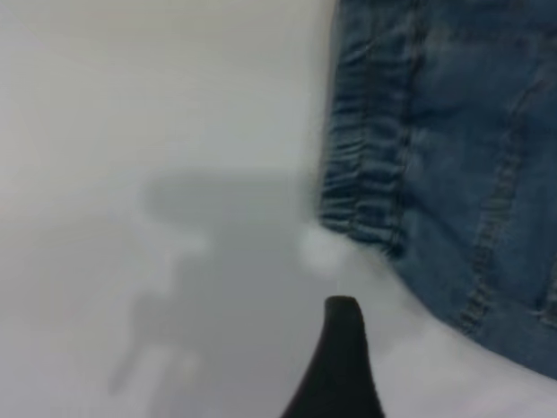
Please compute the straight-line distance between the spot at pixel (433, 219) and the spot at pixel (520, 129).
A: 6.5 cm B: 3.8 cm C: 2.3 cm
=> A
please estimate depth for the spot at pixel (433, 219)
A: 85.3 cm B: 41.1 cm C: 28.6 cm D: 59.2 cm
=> C
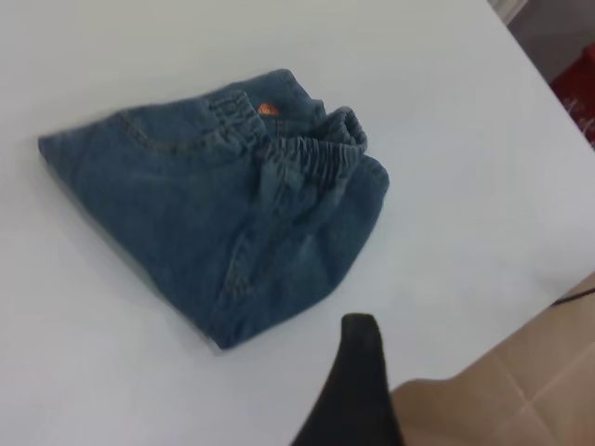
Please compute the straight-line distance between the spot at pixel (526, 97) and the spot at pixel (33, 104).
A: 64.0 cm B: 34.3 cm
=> A
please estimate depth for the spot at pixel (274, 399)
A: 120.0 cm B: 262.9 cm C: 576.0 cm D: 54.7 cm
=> D
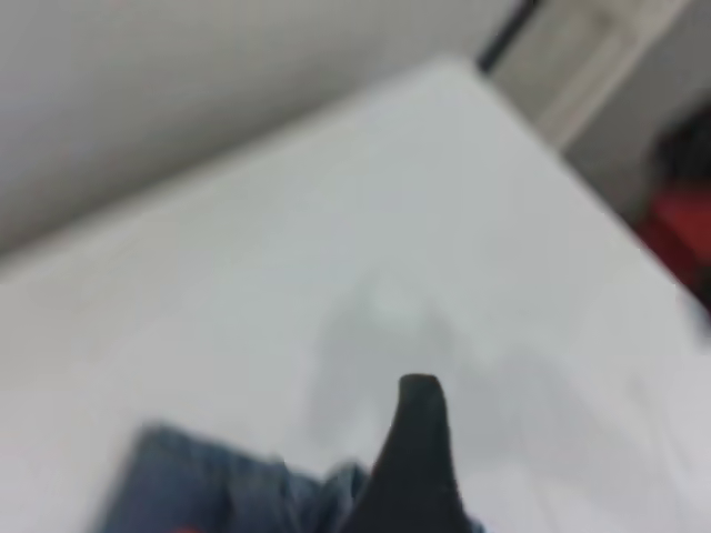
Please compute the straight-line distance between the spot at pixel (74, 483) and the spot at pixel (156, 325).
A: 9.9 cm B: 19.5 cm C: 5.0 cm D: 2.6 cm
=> A
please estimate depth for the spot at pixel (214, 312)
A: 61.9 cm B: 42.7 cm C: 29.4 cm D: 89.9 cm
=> B
